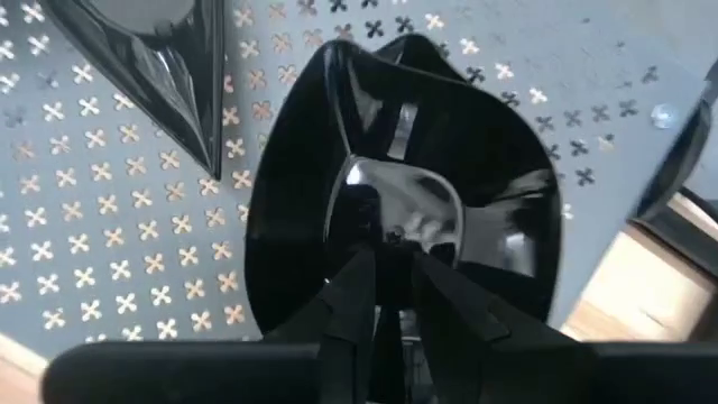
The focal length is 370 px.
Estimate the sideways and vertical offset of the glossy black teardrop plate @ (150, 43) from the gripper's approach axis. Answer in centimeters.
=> left 7.1, up 6.3
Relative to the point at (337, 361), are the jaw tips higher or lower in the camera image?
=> higher
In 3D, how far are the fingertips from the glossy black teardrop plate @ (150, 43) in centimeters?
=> 9.7
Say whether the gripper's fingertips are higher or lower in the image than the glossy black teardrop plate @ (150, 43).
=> lower
